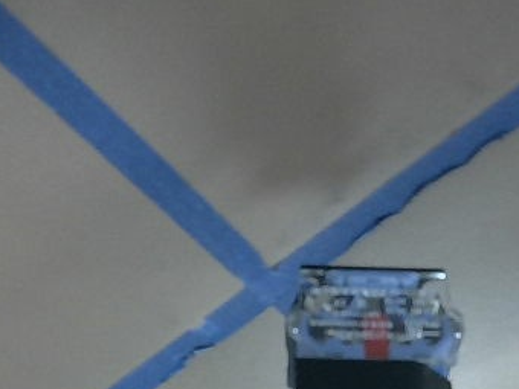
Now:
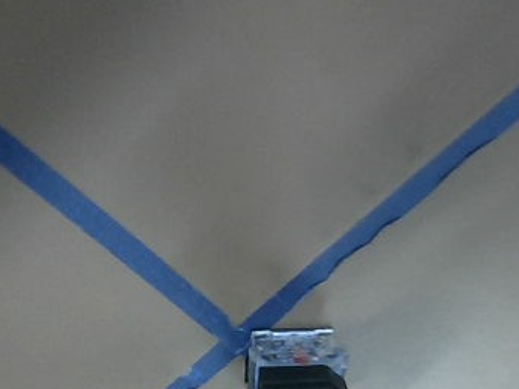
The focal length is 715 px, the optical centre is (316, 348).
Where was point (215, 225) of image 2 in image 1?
[252, 120]
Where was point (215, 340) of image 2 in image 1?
[240, 285]
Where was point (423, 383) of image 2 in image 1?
[505, 357]
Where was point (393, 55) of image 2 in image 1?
out of view
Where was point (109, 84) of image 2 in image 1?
out of view
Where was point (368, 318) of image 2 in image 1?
[448, 268]
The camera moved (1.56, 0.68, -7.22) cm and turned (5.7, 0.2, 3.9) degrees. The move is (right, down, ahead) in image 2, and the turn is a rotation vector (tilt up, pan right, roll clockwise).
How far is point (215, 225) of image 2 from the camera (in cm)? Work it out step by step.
In image 1: (252, 120)
Lens distortion: small
With the camera's turn undone = (252, 120) rotated by (-5.7, -0.2, -3.9) degrees = (239, 201)
Shift in x = 239 - 215 = 24 px
Pixels from centre = 239 - 316 = -77 px
Depth = (focal length * move right - pixels from centre * move ahead) / shift = (715 * 1.56 - (-77) * (-7.22)) / 24 = (1115.4 - 555.94) / 24 = 559.46 / 24 = 23.3 cm
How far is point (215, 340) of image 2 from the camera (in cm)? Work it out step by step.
In image 1: (240, 285)
Lens distortion: small
With the camera's turn undone = (240, 285) rotated by (-5.7, -0.2, -3.9) degrees = (236, 362)
Shift in y = 362 - 340 = 22 px
Pixels from centre = 362 - 348 = 14 px
Depth = (focal length * move down - pixels from centre * move ahead) / shift = (715 * 0.68 - 14 * (-7.22)) / 22 = (486.2 - (-101.08)) / 22 = 587.28 / 22 = 26.7 cm
